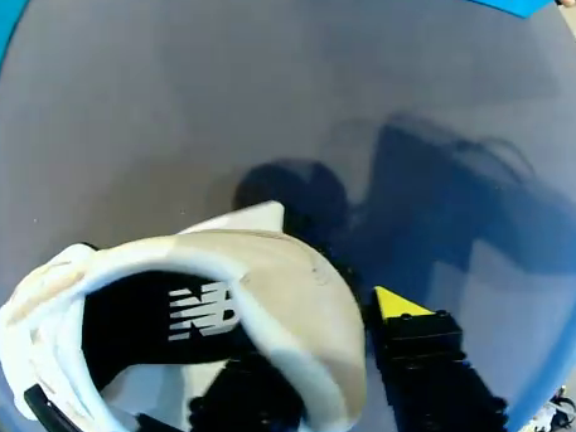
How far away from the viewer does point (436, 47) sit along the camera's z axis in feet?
0.577

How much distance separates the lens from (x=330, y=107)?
0.169 m

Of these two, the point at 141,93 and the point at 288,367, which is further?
the point at 141,93

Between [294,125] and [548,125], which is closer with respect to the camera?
[294,125]

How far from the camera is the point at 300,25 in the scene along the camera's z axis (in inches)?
6.55

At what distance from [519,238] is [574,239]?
0.152m

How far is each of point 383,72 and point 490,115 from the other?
0.118 metres

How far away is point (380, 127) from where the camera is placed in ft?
0.562

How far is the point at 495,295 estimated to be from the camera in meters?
0.180

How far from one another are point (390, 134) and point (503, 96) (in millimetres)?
156

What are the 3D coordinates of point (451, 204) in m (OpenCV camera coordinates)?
(0.125, -0.007, 0.176)

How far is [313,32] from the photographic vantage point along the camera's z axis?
167mm

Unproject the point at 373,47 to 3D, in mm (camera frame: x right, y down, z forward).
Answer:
(62, -134, 171)

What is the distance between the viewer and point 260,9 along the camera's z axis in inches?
6.45

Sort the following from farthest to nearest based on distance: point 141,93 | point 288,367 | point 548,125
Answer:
point 548,125 > point 141,93 > point 288,367

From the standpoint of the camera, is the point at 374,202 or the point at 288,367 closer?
the point at 288,367

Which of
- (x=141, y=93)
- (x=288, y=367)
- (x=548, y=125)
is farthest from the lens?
(x=548, y=125)

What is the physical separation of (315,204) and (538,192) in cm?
24.4

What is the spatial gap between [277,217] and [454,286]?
153mm

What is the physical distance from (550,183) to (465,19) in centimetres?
21.6

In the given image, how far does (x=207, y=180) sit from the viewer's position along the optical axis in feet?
0.533

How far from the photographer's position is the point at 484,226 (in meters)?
0.179

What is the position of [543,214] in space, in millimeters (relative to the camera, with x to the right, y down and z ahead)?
(271, 7, 187)
